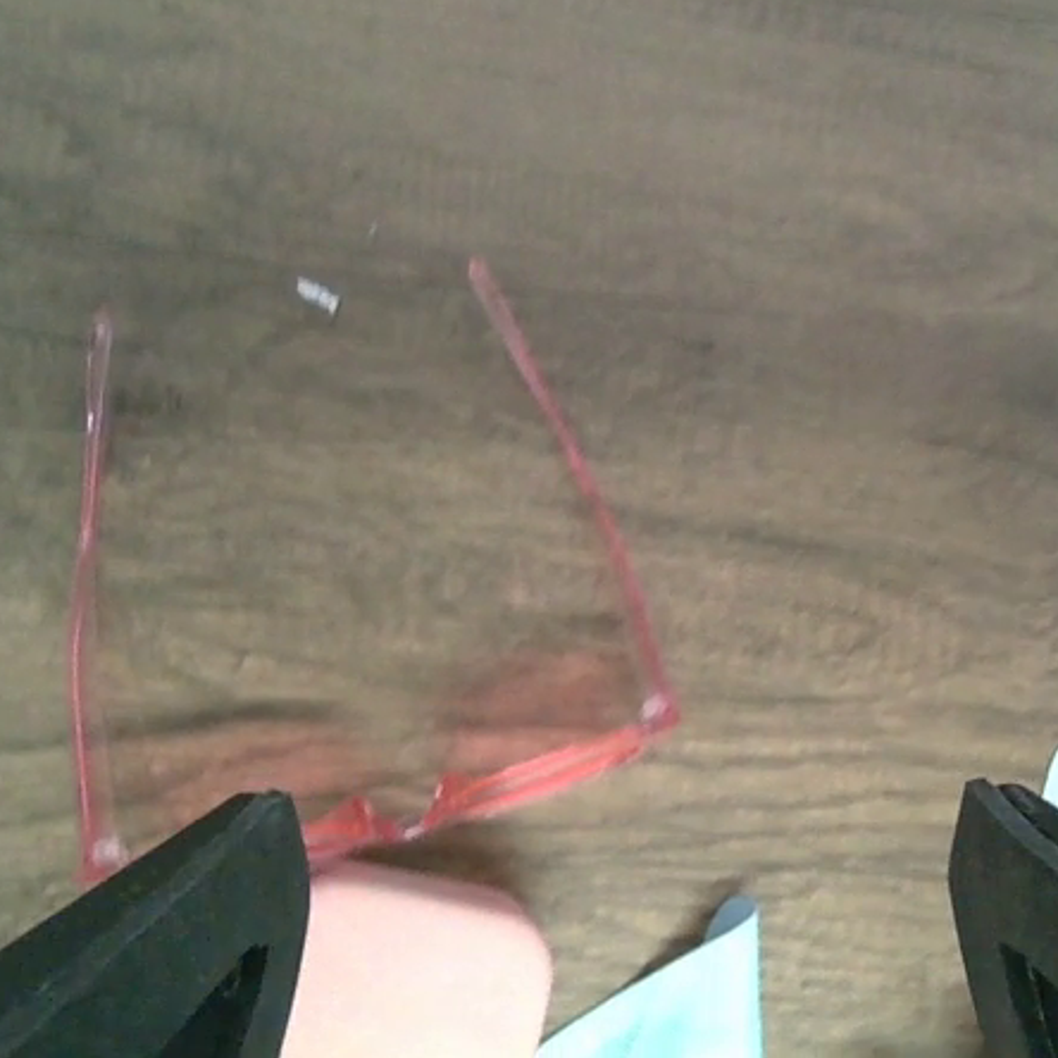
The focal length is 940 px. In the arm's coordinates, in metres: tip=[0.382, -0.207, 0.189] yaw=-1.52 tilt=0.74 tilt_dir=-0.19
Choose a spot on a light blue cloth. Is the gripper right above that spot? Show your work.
Light blue cloth: at (692, 1013)
Going straight down, the gripper lands at: (499, 798)
Error right in the image ≈ 0.053 m
Error up in the image ≈ -0.057 m
Image right, in the arm's axes = (cos(yaw), sin(yaw)) = (cos(-1.52), sin(-1.52)) = (0.051, -0.999)
Image up, in the arm's axes = (-sin(yaw), cos(yaw)) = (0.999, 0.051)
Move = error right × image right + error up × image up = 0.053 × (0.051, -0.999) + (-0.057) × (0.999, 0.051) = (-0.054, -0.056) m
New position = tip + move = (0.382, -0.207) + (-0.054, -0.056) = (0.328, -0.263) m
Length of the move = √((-0.054)² + (-0.056)²) = 0.078 m
Lined up (within 0.02 m)? 0.078 ≥ 0.02, so no
